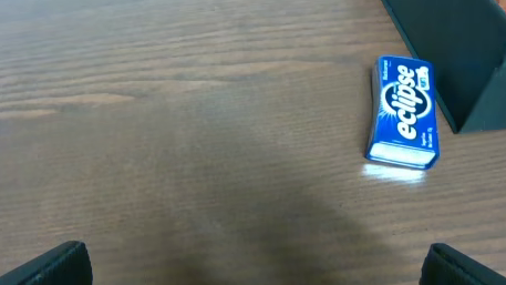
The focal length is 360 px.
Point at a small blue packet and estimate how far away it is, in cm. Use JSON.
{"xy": [403, 144], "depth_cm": 21.0}
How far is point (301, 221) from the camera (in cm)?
20.8
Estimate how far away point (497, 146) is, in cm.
23.0
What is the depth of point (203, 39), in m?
0.319
